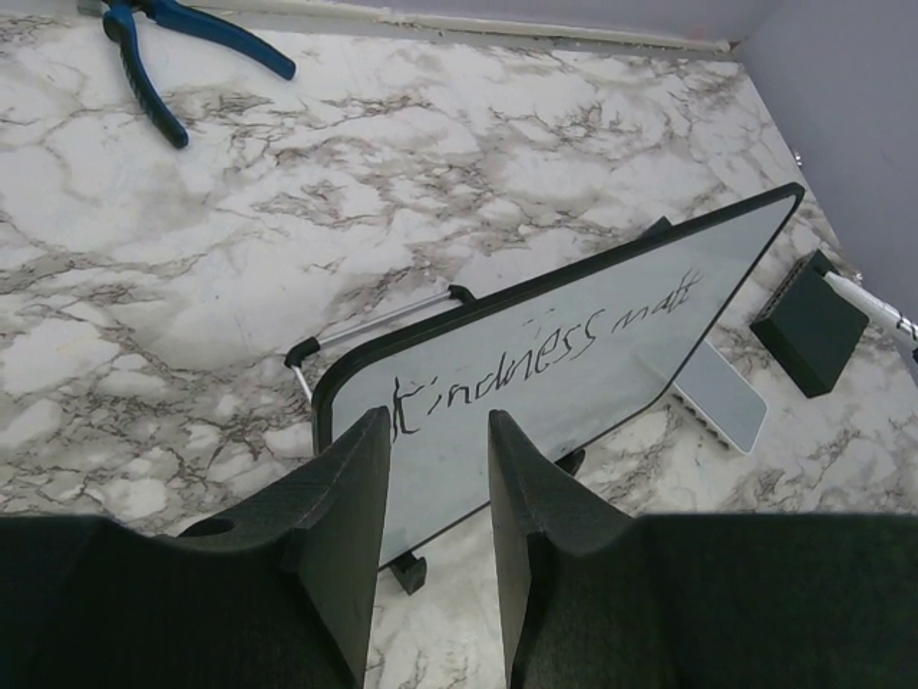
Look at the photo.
(1) What is the depth gap between the gripper fingertips and the white marker, along the approach direction only?
[1] 105 mm
[2] 55 mm
Solution: [1]
(2) Tell me whether the white marker is left or right of the end effector.
[1] left
[2] right
Solution: [2]
